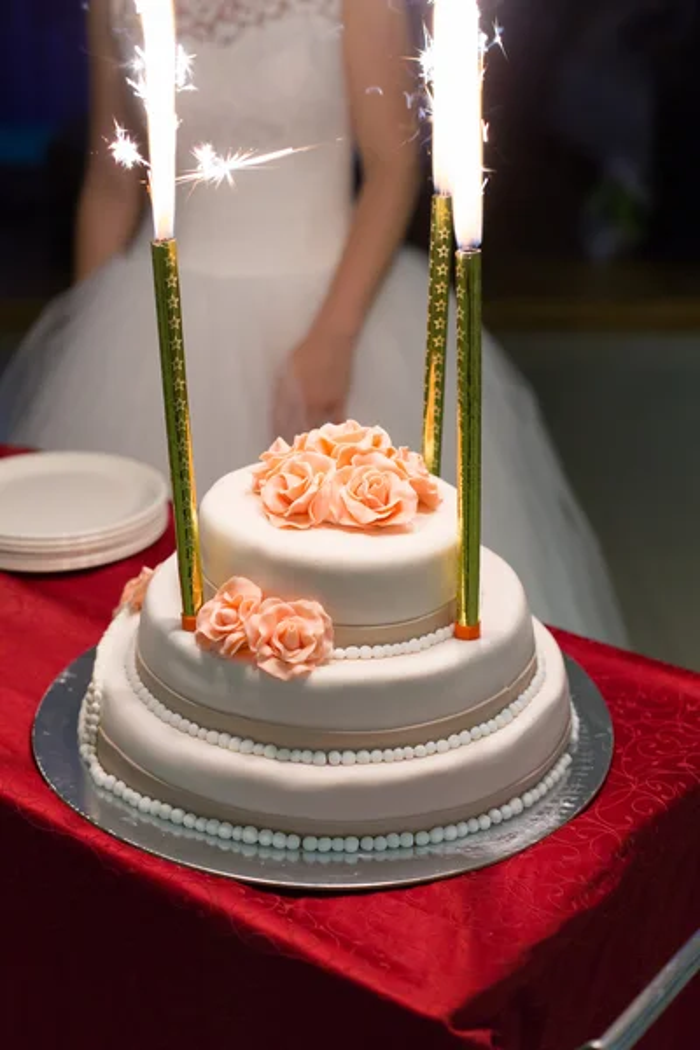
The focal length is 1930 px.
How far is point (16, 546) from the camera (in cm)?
173.6
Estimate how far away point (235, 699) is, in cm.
130.5
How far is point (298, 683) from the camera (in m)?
1.284
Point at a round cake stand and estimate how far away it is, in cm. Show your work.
Location: (315, 865)
Endpoints: (48, 781), (578, 812)
Apparent size = √((578 − 48)² + (812 − 781)²) = 531 px
True size ≈ 36.3 cm
Depth = focal length × true size / apparent size = 1930 × 36.3 / 531 = 131.9 cm
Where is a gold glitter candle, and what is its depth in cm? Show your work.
Location: (469, 443)
Endpoints: (469, 251), (469, 639)
Apparent size = 639 − 251 = 388 px
True size ≈ 25.8 cm
Depth = focal length × true size / apparent size = 1930 × 25.8 / 388 = 128.3 cm
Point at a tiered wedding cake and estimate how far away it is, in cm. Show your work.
Location: (329, 665)
Endpoints: (95, 669), (560, 662)
Apparent size = √((560 − 95)² + (669 − 662)²) = 465 px
True size ≈ 31.8 cm
Depth = focal length × true size / apparent size = 1930 × 31.8 / 465 = 132.0 cm
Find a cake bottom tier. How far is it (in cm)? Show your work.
Location: (315, 788)
Endpoints: (84, 756), (560, 774)
Apparent size = √((560 − 84)² + (774 − 756)²) = 476 px
True size ≈ 32.5 cm
Depth = focal length × true size / apparent size = 1930 × 32.5 / 476 = 131.8 cm
